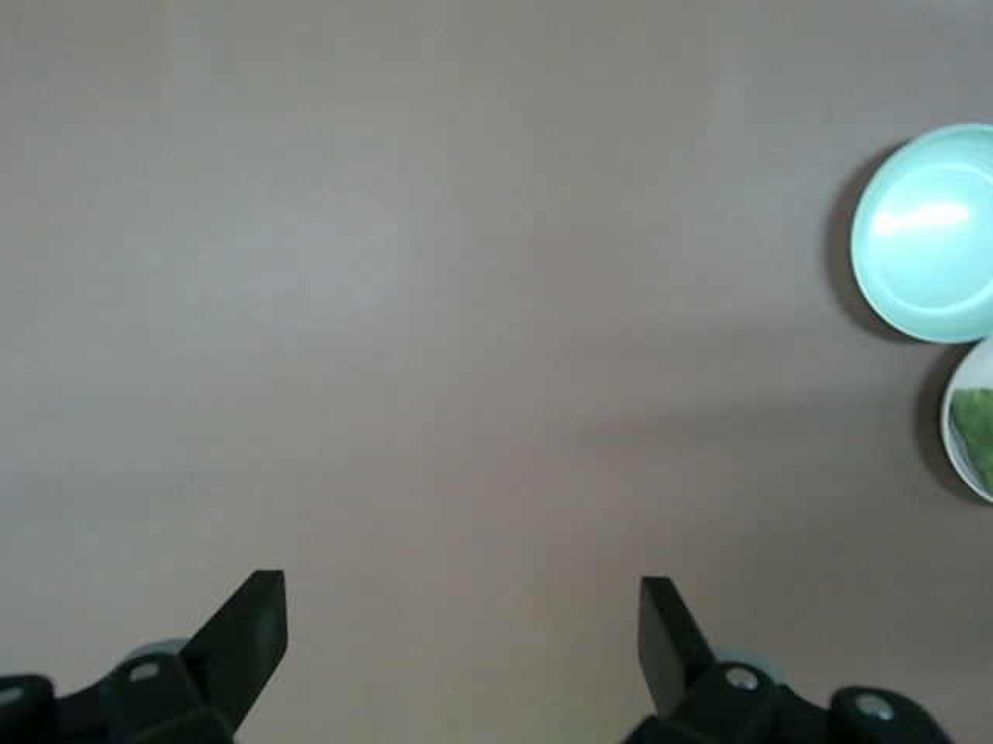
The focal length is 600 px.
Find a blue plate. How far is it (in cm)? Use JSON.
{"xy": [922, 228], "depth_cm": 57.7}
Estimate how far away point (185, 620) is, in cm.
65.6
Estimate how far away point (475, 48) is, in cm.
56.5
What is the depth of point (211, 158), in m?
0.584
